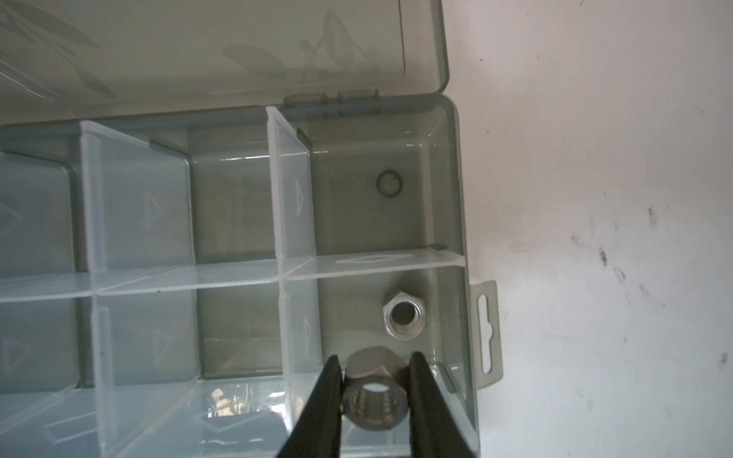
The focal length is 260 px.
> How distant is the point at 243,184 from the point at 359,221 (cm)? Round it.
7
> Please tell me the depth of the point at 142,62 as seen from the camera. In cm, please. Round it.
16
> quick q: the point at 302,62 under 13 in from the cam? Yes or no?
yes
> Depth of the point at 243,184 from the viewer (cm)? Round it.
15
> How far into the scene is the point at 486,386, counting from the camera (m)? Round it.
0.15
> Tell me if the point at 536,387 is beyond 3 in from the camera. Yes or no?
yes
